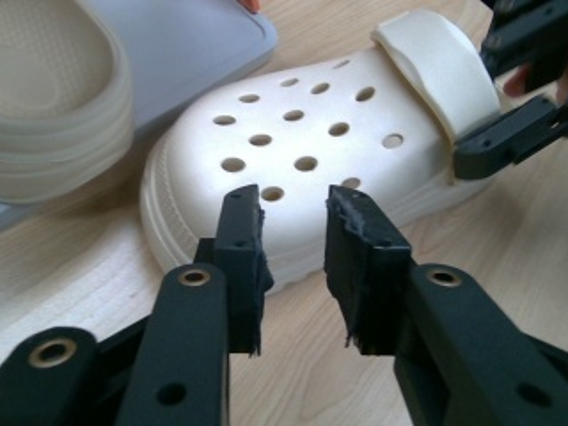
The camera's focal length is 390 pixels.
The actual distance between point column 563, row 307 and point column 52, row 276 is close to 13 inches.
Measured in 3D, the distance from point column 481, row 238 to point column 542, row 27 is 6 inches.
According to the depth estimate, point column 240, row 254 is 3 inches from the camera.
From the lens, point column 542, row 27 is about 7 inches away.
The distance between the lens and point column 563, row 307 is 11 inches.
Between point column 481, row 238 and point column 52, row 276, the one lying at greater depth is point column 481, row 238.
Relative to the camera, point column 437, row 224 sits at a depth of 11 inches.
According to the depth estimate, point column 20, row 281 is 6 inches from the camera.
